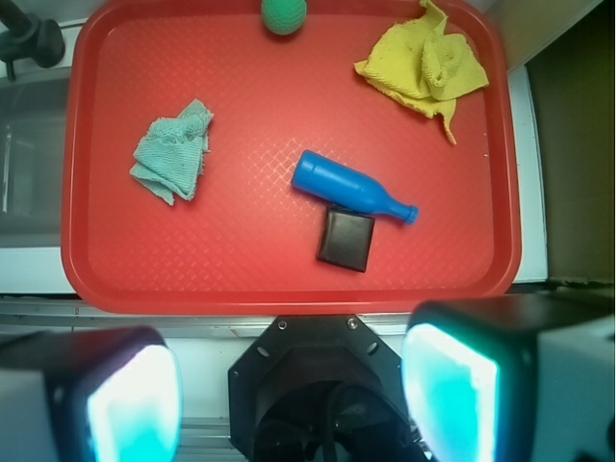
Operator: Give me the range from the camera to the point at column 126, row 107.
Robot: 294 millimeters.
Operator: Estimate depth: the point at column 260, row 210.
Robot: 292 millimeters.
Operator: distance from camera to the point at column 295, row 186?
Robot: 292 millimeters.
